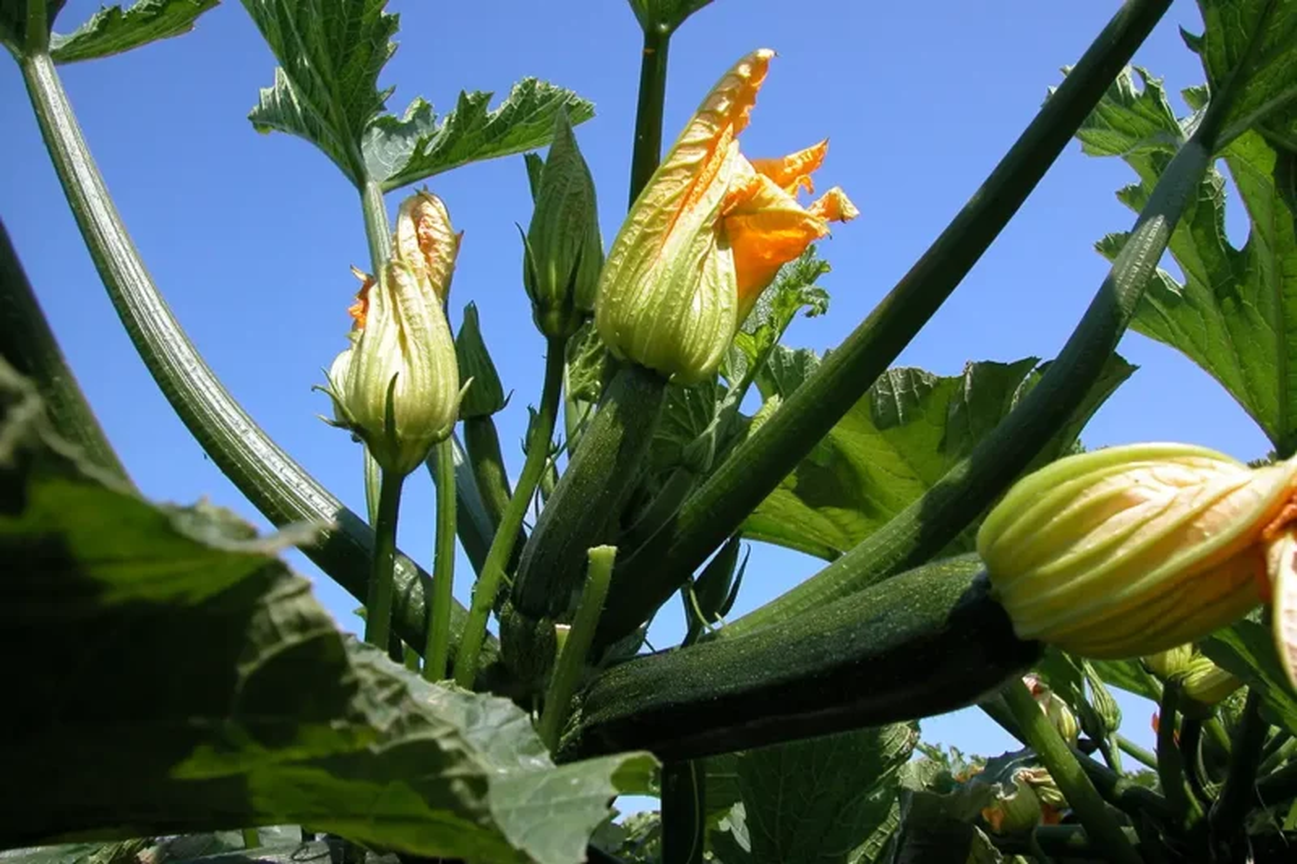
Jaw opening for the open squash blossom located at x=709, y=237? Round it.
approx. 6 centimetres
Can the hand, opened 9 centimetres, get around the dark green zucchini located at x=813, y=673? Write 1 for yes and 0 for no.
1
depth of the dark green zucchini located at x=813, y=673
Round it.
approx. 66 centimetres
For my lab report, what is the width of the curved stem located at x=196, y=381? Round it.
approx. 2 centimetres
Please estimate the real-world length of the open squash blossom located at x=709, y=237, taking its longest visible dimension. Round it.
approx. 13 centimetres
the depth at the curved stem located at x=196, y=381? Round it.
approx. 76 centimetres
